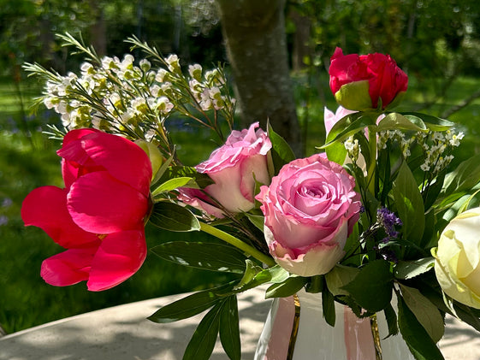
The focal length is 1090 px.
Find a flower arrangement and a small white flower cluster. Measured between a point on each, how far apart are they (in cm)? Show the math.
Flower arrangement: pixel (300, 206), depth ~ 62.6 cm
Small white flower cluster: pixel (133, 95), depth ~ 70.3 cm
Offset across the image ~ 13.4 cm
Depth offset = 70.3 - 62.6 = 7.7 cm
Total distance = sqrt(offset across the image**2 + depth offset**2) = sqrt(13.4**2 + 7.7**2) = 15.5 cm
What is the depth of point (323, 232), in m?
0.624
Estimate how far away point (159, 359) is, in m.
0.968
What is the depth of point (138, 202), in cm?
63.8
